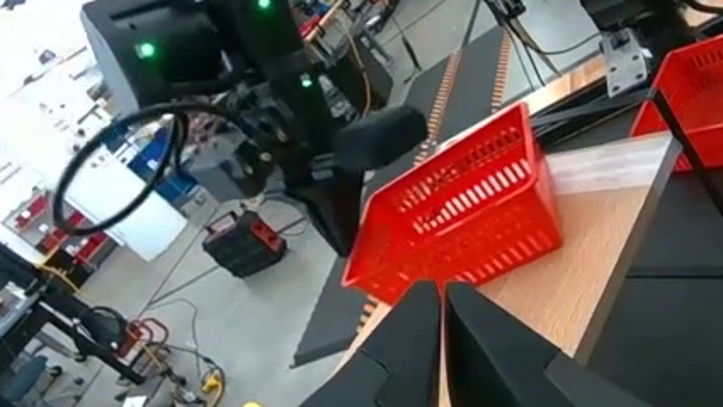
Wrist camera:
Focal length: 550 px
Q1. Find the real distance, not the image one, between the shelf at (609, 220) and the spot at (387, 206). A rough figure will do.
A1. about 17cm

Q2. ok so the spot at (647, 336) and the shelf at (609, 220), which one is further away from the camera in this shot
A2. the spot at (647, 336)

Q3. Does the spot at (472, 385) appear deeper in the image than the spot at (43, 92)?
A3. no

Q4. Could you figure out which of the spot at (279, 321) and the spot at (579, 317) is farther away?
A4. the spot at (279, 321)

